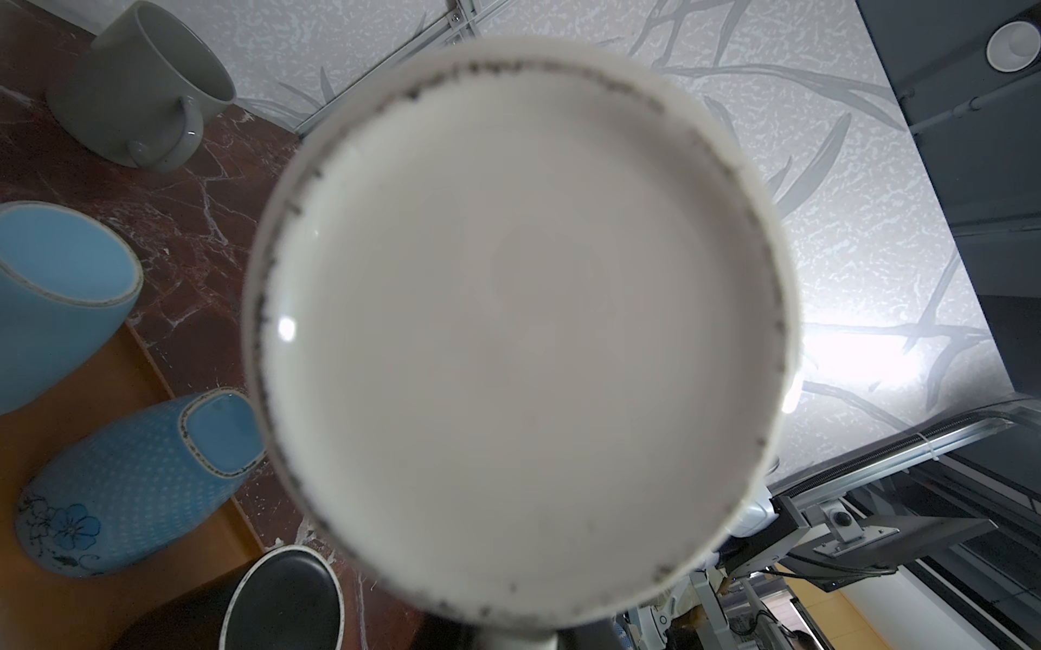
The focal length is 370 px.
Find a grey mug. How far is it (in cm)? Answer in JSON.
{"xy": [135, 100], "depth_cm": 30.9}
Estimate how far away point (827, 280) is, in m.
0.67
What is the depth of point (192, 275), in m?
0.36
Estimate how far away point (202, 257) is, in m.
0.38
